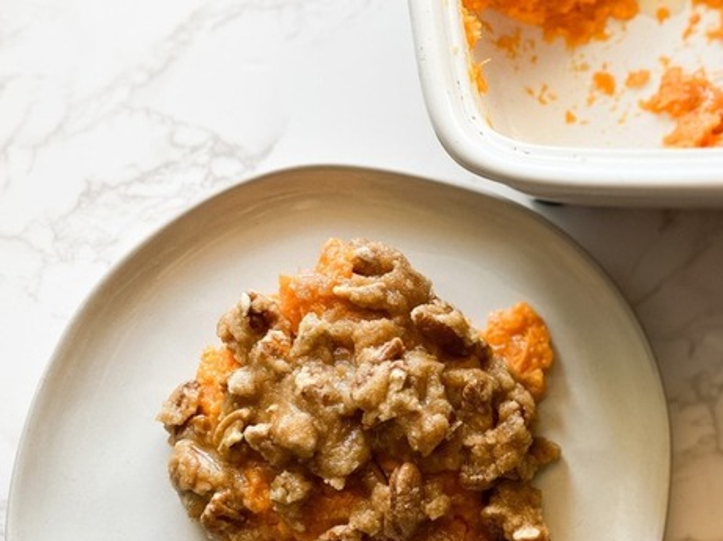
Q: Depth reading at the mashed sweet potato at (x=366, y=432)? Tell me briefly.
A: Looks like 21.1 inches.
